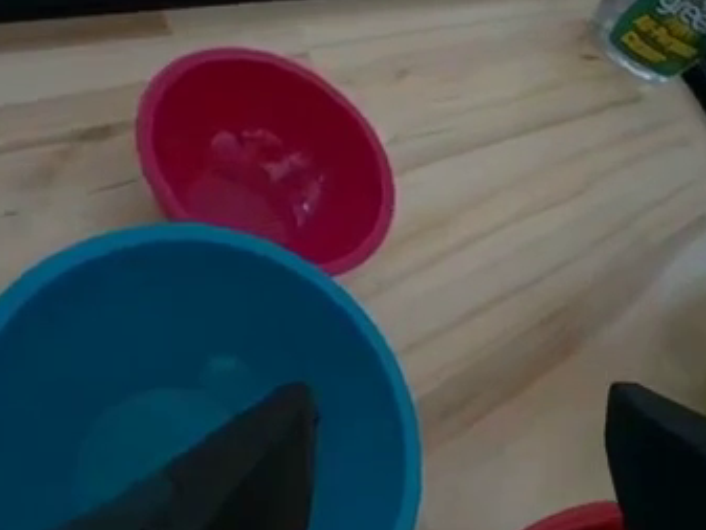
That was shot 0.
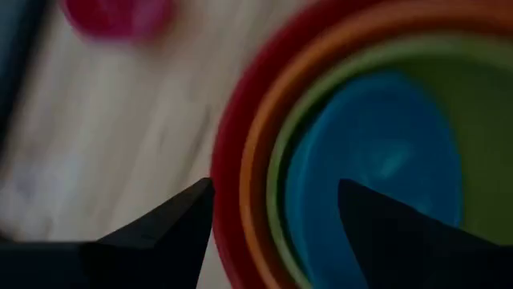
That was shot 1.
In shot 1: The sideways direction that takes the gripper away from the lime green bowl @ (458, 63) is left.
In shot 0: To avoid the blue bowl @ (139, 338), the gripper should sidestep right.
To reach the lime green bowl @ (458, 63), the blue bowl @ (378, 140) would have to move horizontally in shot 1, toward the right.
